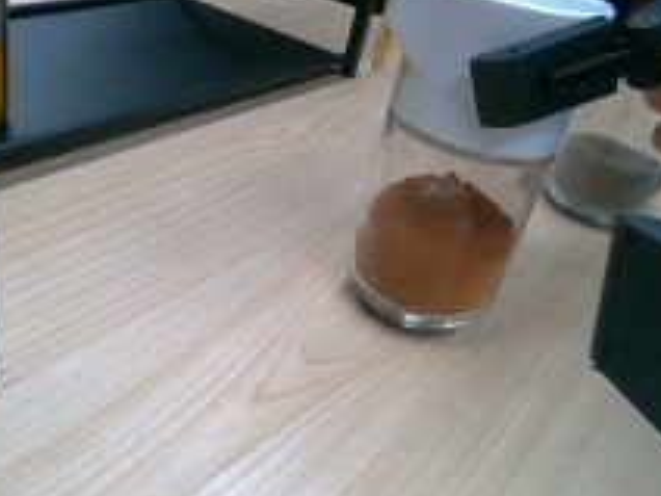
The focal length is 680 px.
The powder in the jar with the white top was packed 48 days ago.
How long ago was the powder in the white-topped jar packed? It was packed 48 days ago.
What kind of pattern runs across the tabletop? Wood grain
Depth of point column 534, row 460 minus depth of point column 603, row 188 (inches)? -6.5
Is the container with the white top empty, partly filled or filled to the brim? It is partly filled.
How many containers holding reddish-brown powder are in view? One
